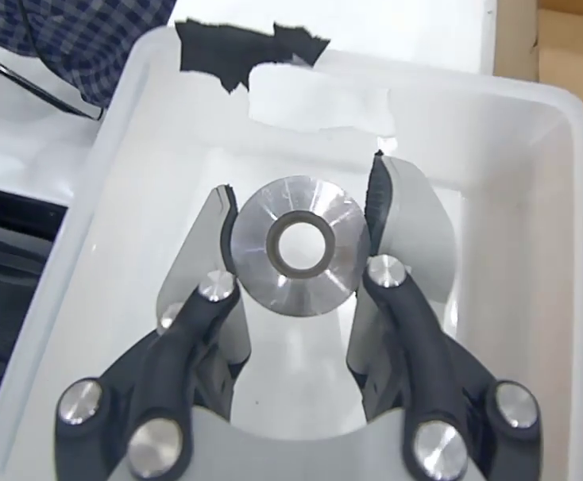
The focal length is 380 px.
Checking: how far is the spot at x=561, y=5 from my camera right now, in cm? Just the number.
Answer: 25.0
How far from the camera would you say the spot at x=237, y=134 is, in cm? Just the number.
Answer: 23.7
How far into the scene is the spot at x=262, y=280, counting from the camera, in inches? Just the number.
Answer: 4.4
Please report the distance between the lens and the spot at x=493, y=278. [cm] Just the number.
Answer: 19.6
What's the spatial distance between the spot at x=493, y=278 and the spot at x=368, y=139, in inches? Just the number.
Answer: 4.0
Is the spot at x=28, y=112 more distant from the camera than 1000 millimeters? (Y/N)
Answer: N
